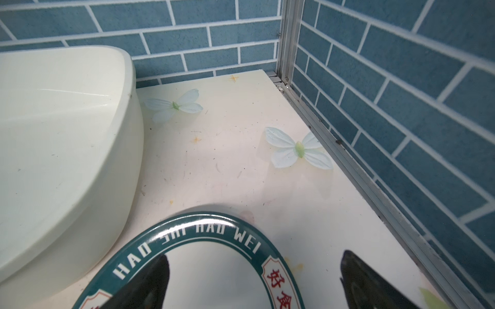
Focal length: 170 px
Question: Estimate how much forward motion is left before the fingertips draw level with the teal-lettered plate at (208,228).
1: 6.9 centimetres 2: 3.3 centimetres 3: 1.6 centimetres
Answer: 1

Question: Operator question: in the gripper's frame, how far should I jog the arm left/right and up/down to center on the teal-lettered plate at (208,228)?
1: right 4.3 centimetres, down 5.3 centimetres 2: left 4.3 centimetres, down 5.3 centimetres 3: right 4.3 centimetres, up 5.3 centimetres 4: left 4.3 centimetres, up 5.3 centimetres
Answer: 2

